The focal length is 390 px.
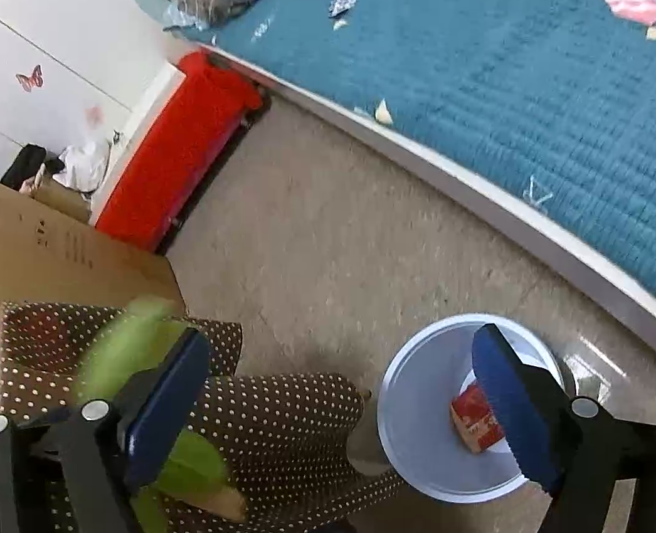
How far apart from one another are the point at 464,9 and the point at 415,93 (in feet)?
0.497

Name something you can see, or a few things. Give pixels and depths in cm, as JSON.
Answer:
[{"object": "bin", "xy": [402, 443], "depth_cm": 49.1}, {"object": "teal cover", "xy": [559, 104], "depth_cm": 28.7}, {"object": "brown dotted cloth", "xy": [289, 443], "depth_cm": 37.4}, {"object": "red carton", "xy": [471, 417], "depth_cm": 60.5}]

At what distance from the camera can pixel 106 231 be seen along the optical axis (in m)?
1.326

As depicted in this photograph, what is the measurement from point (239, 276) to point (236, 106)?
0.644 meters

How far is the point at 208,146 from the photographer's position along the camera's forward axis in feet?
4.493

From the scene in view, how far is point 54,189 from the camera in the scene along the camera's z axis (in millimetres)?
1195

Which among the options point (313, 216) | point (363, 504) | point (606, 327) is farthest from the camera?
point (313, 216)

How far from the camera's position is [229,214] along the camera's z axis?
1346 mm

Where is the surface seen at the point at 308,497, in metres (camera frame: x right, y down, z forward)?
(-0.024, 0.273, 0.397)

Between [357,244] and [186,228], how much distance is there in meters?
0.870

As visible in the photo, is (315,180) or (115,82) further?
(115,82)

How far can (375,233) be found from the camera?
36.36 inches

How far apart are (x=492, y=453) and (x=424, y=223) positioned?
510mm

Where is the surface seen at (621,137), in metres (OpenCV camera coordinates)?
(0.245, -0.101, 0.240)

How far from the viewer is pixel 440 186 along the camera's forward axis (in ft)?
1.615

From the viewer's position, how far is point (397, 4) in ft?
1.593

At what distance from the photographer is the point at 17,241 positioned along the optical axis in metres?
0.878

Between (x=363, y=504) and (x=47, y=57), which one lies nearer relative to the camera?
(x=363, y=504)
